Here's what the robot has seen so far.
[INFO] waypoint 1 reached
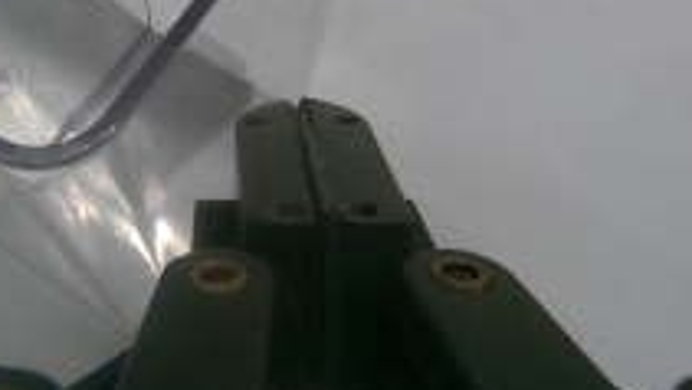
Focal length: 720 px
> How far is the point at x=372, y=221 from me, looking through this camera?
About 8.0 cm
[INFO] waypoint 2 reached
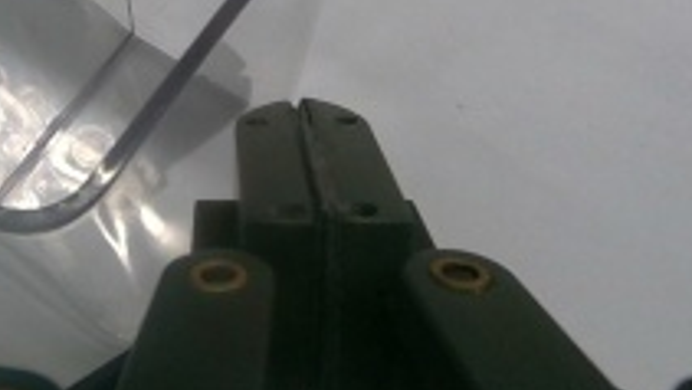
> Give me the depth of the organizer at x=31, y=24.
About 15.3 cm
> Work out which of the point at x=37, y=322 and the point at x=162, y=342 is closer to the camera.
The point at x=162, y=342
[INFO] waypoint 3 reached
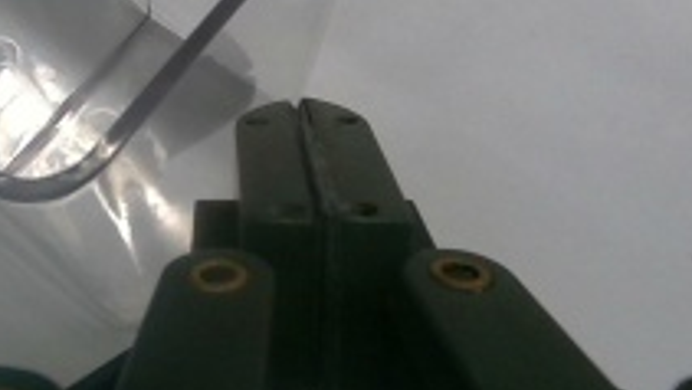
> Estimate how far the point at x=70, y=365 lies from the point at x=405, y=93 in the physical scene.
About 9.0 cm
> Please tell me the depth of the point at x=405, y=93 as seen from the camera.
About 16.2 cm
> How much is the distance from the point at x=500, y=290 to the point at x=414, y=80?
About 9.7 cm
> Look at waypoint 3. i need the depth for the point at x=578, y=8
About 17.8 cm
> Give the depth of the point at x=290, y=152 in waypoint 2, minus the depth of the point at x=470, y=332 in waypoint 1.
2.9 cm
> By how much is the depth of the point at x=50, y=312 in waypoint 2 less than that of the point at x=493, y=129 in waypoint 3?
3.5 cm
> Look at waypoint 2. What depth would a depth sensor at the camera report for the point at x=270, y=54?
About 16.2 cm
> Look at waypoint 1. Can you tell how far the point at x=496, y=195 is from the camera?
About 15.7 cm
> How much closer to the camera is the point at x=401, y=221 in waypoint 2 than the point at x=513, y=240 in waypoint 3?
7.5 cm
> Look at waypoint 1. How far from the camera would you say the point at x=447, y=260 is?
About 7.7 cm
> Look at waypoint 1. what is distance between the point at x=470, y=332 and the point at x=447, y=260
About 1.2 cm
